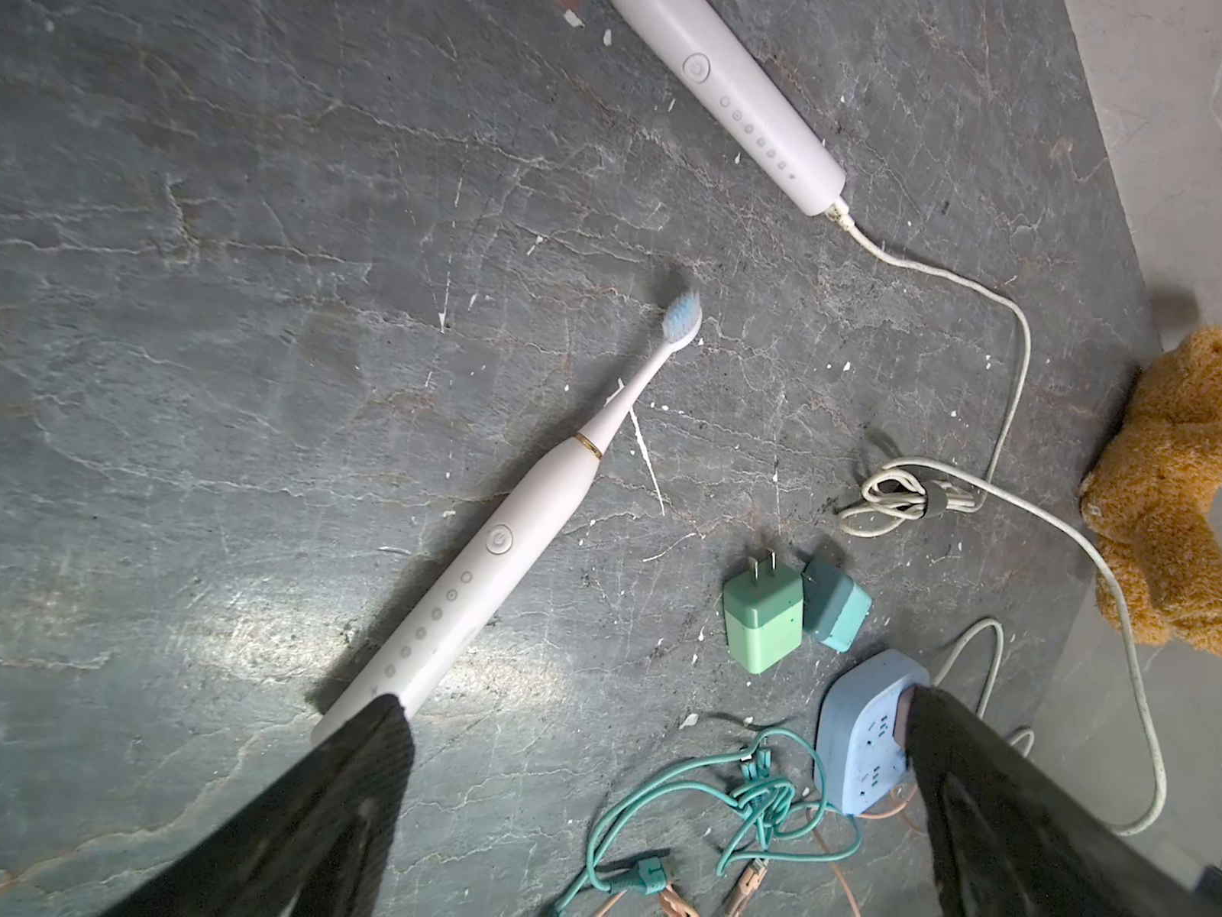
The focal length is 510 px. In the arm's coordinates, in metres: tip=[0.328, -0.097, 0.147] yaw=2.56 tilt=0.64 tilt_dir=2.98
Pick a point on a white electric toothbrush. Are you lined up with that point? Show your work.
White electric toothbrush: at (477, 581)
Spot straight below the gripper: (480, 518)
Error right in the image ≈ -0.005 m
Error up in the image ≈ -0.019 m
Image right, in the arm's axes = (cos(yaw), sin(yaw)) = (cos(2.56), sin(2.56)) = (-0.836, 0.549)
Image up, in the arm's axes = (-sin(yaw), cos(yaw)) = (-0.549, -0.836)
Move = error right * image right + error up * image up = -0.005 * (-0.836, 0.549) + (-0.019) * (-0.549, -0.836) = (0.015, 0.013) m
New position = tip + move = (0.328, -0.097) + (0.015, 0.013) = (0.343, -0.084) m
Distance to move = sqrt(0.015^2 + 0.013^2) = 0.01985 m
Lined up (within 0.02 m)? 0.01985 < 0.02, so yes
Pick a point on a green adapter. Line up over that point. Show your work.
Green adapter: at (763, 594)
Spot straight below the gripper: (480, 518)
Error right in the image ≈ 0.141 m
Error up in the image ≈ -0.067 m
Image right, in the arm's axes = (cos(yaw), sin(yaw)) = (cos(2.56), sin(2.56)) = (-0.836, 0.549)
Image up, in the arm's axes = (-sin(yaw), cos(yaw)) = (-0.549, -0.836)
Move = error right * image right + error up * image up = 0.141 * (-0.836, 0.549) + (-0.067) * (-0.549, -0.836) = (-0.081, 0.133) m
New position = tip + move = (0.328, -0.097) + (-0.081, 0.133) = (0.247, 0.036) m
Distance to move = sqrt((-0.081)^2 + 0.133^2) = 0.156 m
Lined up already (within 0.02 m)? 0.156 >= 0.02, so no
